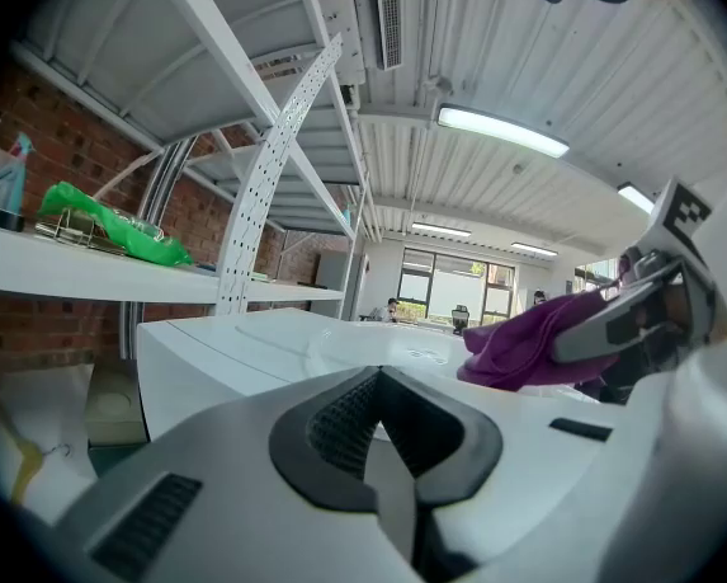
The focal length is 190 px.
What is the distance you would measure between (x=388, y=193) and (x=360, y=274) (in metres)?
1.944

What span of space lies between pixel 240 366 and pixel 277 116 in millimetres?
532

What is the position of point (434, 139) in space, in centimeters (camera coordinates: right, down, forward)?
(80.5, -175.4, 173.6)

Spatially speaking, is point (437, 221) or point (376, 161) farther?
point (437, 221)

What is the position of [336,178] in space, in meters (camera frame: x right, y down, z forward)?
(-0.210, -0.846, 1.299)

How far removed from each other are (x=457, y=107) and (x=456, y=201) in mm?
2186

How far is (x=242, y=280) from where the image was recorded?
0.419 metres

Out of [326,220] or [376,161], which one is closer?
[326,220]

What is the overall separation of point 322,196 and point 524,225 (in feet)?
13.186

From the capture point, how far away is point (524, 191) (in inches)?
80.93

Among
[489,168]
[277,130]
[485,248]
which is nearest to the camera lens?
[277,130]

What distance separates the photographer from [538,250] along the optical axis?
10.052 feet

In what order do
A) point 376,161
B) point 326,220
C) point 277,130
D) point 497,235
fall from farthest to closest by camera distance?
point 497,235 > point 376,161 > point 326,220 > point 277,130

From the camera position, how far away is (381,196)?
3346mm

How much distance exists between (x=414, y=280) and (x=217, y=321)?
4.430 meters

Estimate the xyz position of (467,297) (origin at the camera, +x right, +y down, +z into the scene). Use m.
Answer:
(2.483, 0.180, 4.225)

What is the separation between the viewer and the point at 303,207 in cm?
96.3

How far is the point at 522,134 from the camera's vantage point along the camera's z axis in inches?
36.79

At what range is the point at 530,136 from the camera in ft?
3.002

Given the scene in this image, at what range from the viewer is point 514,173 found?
70.03 inches

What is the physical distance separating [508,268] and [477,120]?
417.6cm

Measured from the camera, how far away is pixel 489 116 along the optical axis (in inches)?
36.13
